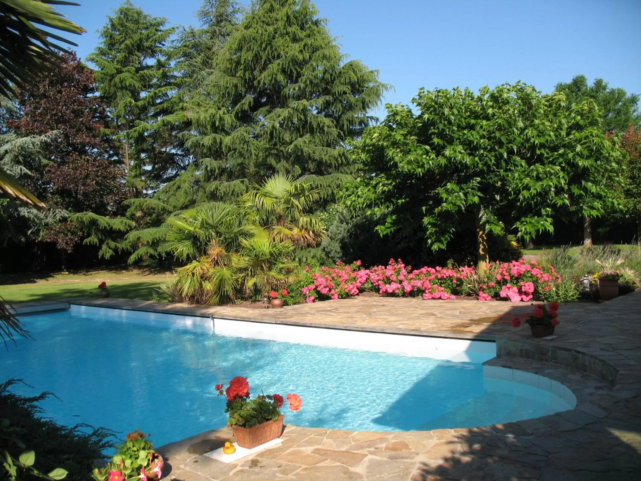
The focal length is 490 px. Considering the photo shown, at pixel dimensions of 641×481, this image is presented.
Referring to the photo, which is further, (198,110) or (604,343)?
(198,110)

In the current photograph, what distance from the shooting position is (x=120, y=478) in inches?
119

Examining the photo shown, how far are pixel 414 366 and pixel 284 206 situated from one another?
24.8 ft

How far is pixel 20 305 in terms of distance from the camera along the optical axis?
48.5 ft

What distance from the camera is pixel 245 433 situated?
13.8ft

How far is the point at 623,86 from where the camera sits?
38.5m

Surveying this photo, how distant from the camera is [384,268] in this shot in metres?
14.0

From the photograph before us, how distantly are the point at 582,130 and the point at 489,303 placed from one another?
16.2 ft

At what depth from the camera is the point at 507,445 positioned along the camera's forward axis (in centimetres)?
400

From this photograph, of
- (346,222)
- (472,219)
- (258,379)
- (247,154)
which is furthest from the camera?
(247,154)

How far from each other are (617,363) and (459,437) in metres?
2.74

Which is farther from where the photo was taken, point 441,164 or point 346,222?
point 346,222

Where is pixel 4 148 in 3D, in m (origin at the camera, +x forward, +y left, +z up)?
(22.36, 14.52, 4.21)

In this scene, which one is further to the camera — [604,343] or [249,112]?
[249,112]

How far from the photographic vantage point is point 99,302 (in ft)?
49.4

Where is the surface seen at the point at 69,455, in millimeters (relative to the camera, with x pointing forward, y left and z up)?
(3012, 1553, -1327)

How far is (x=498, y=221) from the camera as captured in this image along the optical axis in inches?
480

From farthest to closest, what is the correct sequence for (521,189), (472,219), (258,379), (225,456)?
(472,219), (521,189), (258,379), (225,456)

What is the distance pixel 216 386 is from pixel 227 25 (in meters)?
28.0

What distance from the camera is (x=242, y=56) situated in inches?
882

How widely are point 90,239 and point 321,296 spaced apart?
15497 millimetres

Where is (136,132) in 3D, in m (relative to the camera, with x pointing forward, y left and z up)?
(25.70, 9.72, 5.69)

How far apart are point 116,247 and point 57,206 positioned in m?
3.44
